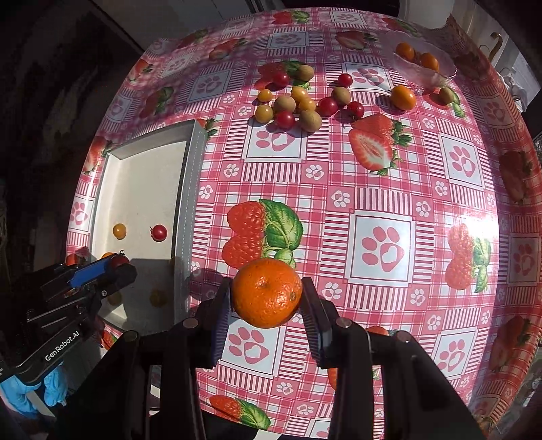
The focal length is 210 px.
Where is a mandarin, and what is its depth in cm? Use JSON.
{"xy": [267, 292], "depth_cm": 9.8}
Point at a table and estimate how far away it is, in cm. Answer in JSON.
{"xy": [383, 190], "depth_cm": 19.3}
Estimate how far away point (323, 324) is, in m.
0.074
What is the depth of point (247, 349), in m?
0.207
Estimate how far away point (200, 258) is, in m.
0.238
